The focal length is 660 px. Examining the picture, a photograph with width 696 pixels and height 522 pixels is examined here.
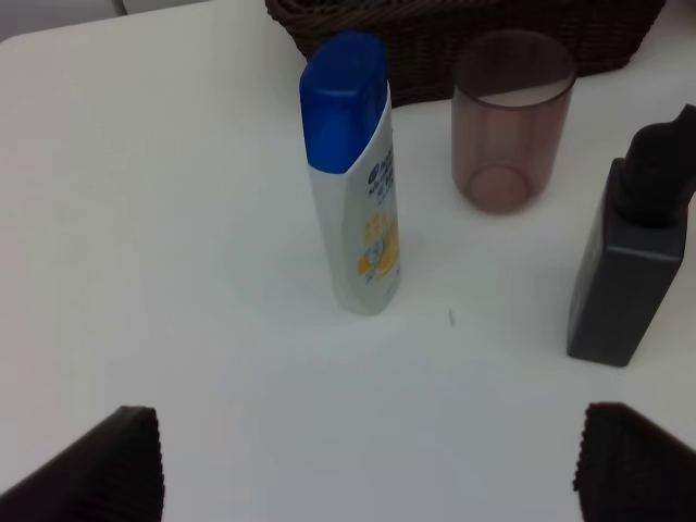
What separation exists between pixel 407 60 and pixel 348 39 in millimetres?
178

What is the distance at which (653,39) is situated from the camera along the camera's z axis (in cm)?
54.7

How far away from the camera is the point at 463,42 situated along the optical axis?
18.73 inches

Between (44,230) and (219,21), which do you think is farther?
(219,21)

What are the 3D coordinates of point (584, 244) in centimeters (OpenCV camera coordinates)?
(15.8, -0.9, 44.2)

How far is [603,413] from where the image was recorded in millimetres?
106

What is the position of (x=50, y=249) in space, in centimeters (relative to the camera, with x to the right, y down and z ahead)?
(-21.0, -0.5, 47.2)

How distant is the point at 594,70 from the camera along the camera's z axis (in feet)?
1.704

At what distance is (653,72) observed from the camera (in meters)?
0.526

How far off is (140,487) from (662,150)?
249 mm

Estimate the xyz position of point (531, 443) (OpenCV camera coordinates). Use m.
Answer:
(0.102, 0.103, 0.368)

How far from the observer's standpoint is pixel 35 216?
19.29 inches

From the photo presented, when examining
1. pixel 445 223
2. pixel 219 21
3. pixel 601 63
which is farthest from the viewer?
pixel 219 21

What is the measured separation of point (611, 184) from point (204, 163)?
0.307 m

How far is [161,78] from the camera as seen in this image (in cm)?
56.9

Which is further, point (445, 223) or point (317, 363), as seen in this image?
point (445, 223)

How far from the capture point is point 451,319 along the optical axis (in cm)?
41.6

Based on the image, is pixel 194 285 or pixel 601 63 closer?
pixel 194 285

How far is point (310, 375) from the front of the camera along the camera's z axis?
40.2 centimetres

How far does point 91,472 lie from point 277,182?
1.363 ft

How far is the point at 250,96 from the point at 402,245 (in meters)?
0.198

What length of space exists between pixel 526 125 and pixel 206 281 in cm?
22.8

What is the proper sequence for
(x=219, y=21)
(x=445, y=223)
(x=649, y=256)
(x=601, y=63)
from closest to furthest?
(x=649, y=256), (x=445, y=223), (x=601, y=63), (x=219, y=21)
